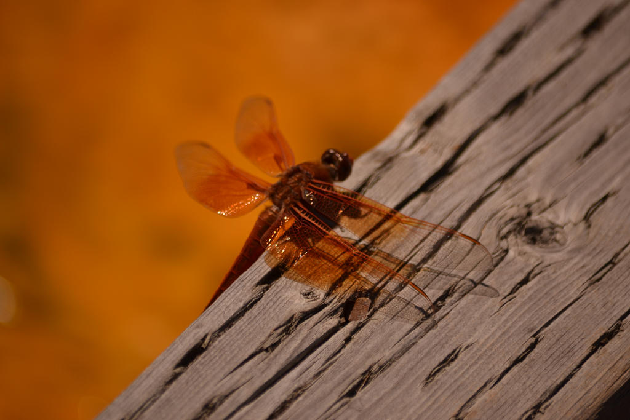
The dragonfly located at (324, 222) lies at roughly 12.7 centimeters from the camera.
